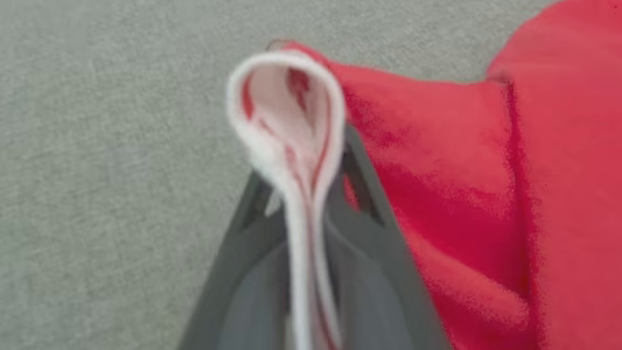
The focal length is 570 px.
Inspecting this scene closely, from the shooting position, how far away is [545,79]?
0.146 m

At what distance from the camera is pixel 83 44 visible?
226 millimetres

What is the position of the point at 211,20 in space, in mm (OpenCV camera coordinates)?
(-41, -63, 227)

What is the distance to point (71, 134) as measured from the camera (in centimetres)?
19.1

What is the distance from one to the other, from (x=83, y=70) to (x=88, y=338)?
0.356 ft

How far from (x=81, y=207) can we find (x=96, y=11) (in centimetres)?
11.2

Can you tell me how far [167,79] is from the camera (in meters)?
0.204

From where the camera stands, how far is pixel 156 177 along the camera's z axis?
176 mm

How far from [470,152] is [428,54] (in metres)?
0.074

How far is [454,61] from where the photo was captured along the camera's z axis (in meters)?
0.194

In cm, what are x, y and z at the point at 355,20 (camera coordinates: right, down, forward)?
(1.7, -6.0, 21.5)

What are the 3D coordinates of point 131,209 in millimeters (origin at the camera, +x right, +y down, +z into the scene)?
(-52, 10, 169)

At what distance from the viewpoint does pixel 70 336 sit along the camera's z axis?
0.485 ft

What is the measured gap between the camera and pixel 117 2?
0.250m

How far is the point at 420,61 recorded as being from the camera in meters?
0.196

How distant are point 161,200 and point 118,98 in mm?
51

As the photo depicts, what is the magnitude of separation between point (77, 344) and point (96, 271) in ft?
0.064
